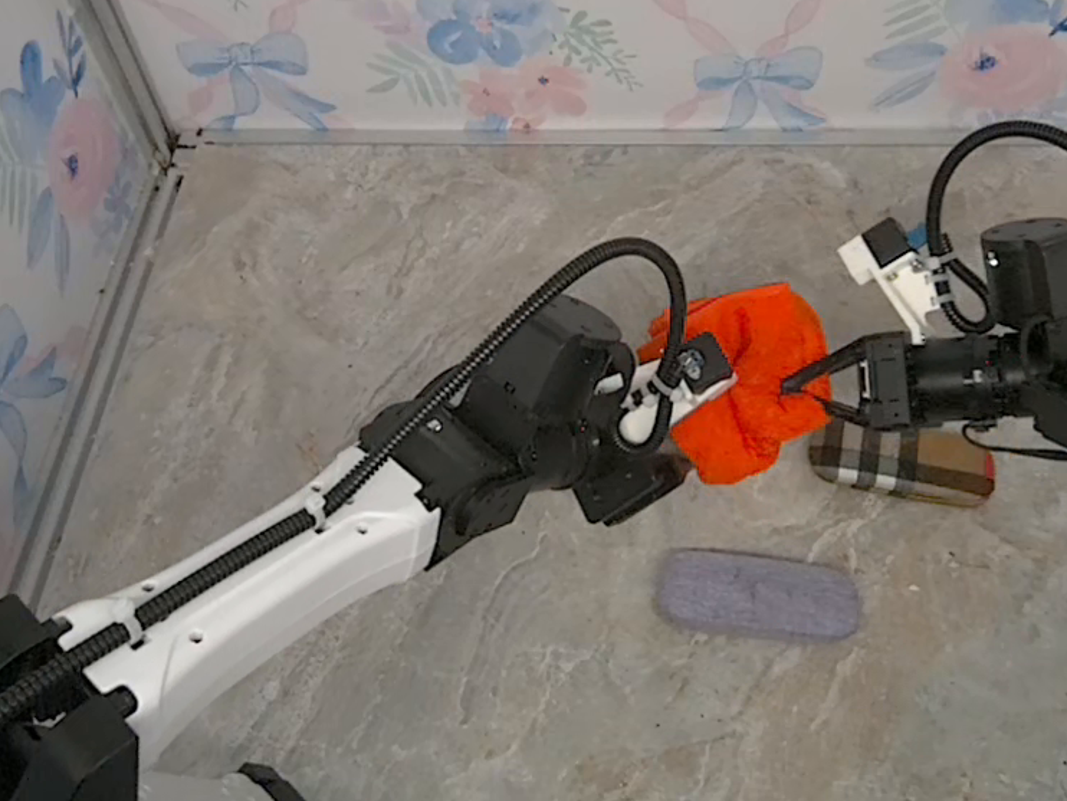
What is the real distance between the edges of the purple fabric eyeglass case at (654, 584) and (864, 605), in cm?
17.1
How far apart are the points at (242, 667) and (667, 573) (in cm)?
46.9
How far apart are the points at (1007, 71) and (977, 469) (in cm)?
49.3
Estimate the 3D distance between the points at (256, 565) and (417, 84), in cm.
79.6
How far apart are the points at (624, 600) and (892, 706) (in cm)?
22.7
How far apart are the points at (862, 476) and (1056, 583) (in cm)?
18.0
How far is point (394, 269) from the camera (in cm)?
111.3
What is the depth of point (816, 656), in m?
0.872
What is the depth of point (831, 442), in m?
0.954
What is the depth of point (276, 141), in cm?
123.4
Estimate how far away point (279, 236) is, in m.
1.143
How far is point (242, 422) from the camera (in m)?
1.006
